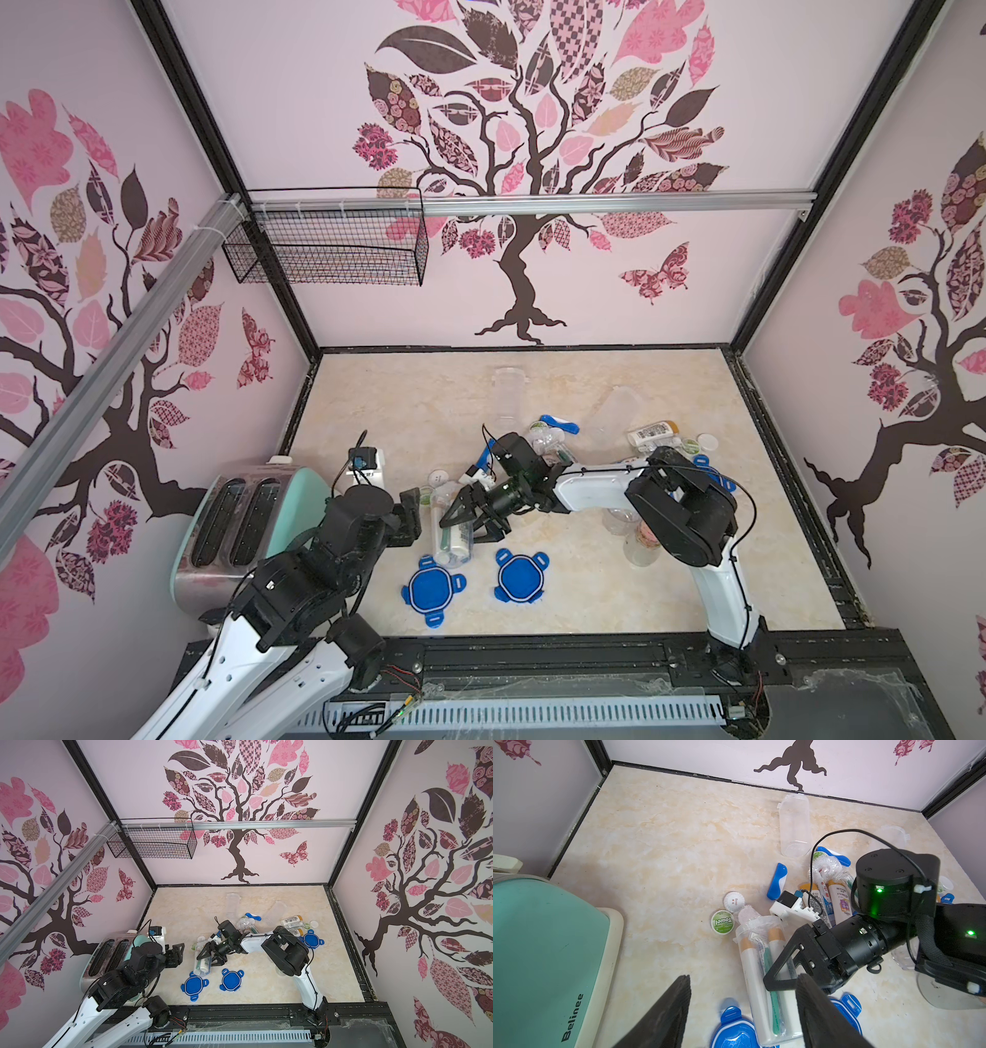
How far across, left or right, is the toiletry kit near (750,971) from the jaws?
right: 0.5 inches
How much distance separates the camera from the toiletry kit near (750,971)?
A) 16.7 inches
B) 9.1 inches
B)
